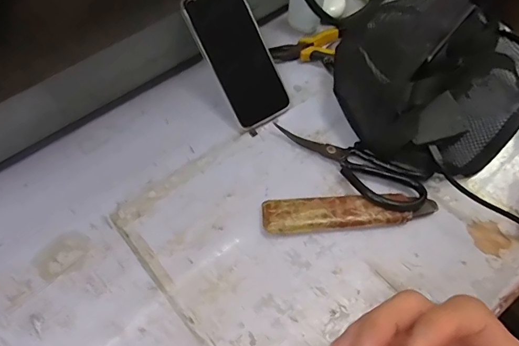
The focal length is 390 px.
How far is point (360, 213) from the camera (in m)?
0.423
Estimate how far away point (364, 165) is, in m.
0.446
